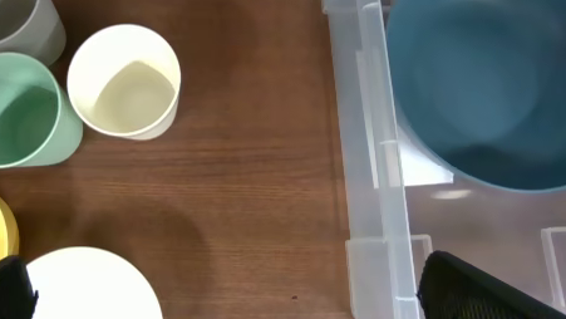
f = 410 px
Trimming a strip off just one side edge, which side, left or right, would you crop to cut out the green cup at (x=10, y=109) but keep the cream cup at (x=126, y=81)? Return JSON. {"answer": "left"}
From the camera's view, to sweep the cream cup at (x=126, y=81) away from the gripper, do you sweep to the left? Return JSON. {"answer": "yes"}
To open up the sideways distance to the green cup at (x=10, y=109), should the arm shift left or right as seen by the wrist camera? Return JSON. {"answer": "right"}
